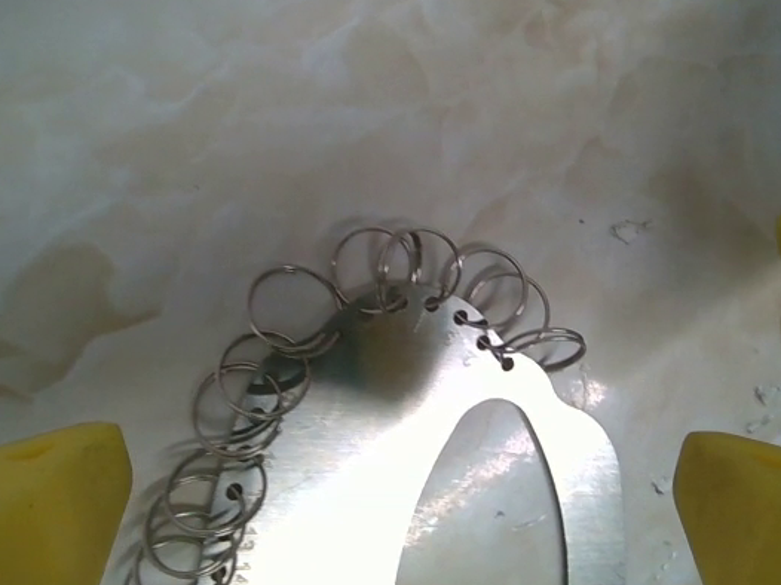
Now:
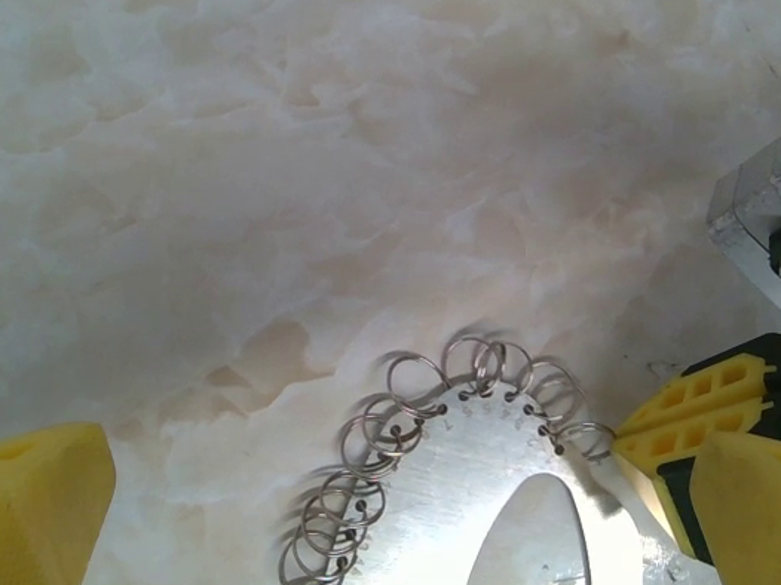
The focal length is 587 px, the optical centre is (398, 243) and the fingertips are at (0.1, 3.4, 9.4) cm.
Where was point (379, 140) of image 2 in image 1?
out of view
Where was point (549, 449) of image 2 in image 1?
[494, 366]
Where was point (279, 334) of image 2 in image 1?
[61, 267]
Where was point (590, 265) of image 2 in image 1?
[524, 98]
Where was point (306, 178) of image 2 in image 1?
[63, 12]
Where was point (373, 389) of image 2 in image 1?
[227, 326]
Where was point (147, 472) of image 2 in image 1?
out of view
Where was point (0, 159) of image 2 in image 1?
out of view
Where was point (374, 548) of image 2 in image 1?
[262, 544]
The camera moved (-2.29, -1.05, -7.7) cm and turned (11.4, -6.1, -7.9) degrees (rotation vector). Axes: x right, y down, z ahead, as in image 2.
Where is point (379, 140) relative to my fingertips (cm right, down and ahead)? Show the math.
Match in image 1: out of view, so can't triangulate
Estimated depth ≈ 24.6 cm
Right of the camera = (x - centre x) × depth / focal length = (379 - 398) × 24.6 / 587 = -0.8 cm
Down from the camera = (y - centre y) × depth / focal length = (140 - 243) × 24.6 / 587 = -4.3 cm
Offset = (right, down, depth) - fingertips = (-0.8, -4.3, 24.6) - (0.1, 3.4, 9.4) = (-0.9, -7.7, 15.2) cm
Between the fingers? no
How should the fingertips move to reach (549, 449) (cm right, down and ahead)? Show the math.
Match in image 1: (494, 366)
Lens distortion: small
With the camera's turn undone = (494, 366) rotated by (-11.4, 6.1, 7.9) degrees = (540, 517)
Disparity in y = 517 - 449 = 68 px
Pixels from centre = 517 - 243 = 274 px
Depth = (focal length × move down - pixels from centre × move ahead) / disparity = (587 × (-1.05) - 274 × (-7.7)) / 68 = (-616.35 - (-2109.8)) / 68 = 1493.45 / 68 = 22.0 cm
Right of the camera = (x - centre x) × depth / focal length = (549 - 398) × 22.0 / 587 = 5.7 cm
Down from the camera = (y - centre y) × depth / focal length = (449 - 243) × 22.0 / 587 = 7.7 cm
Offset = (right, down, depth) - fingertips = (5.7, 7.7, 22.0) - (0.1, 3.4, 9.4) = (5.6, 4.3, 12.6) cm
Between the fingers? no
